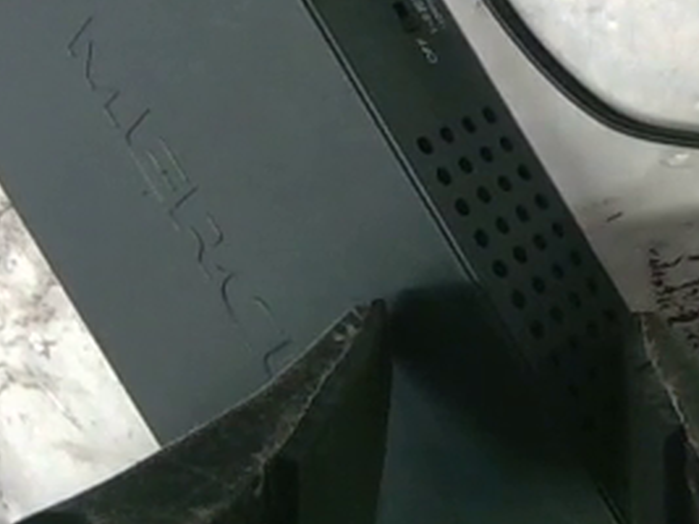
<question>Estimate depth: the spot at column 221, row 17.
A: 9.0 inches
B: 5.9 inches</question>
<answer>B</answer>
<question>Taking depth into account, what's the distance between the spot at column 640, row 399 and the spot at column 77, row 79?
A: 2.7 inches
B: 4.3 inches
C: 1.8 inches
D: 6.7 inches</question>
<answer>B</answer>
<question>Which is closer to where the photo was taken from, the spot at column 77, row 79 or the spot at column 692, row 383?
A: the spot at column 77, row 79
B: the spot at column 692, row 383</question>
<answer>B</answer>
